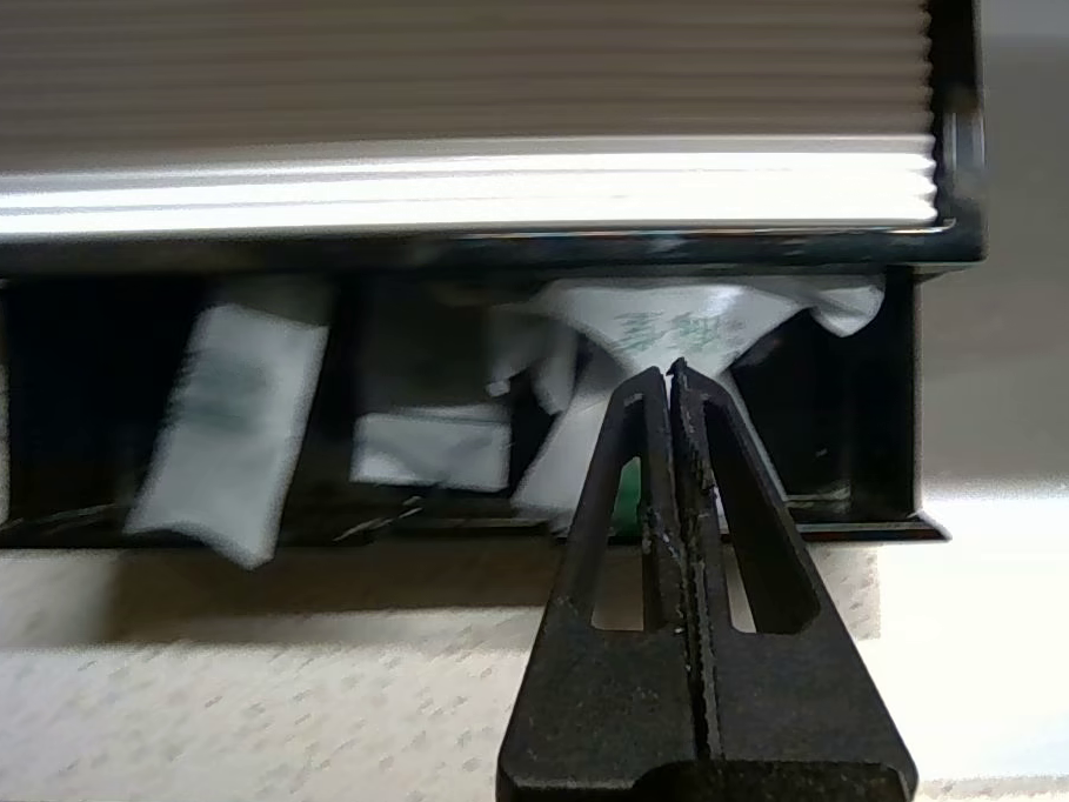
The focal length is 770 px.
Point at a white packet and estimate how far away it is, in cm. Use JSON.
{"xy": [246, 383], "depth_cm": 16.3}
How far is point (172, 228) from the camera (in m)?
0.156
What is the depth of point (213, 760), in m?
0.222
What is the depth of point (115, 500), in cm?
20.1
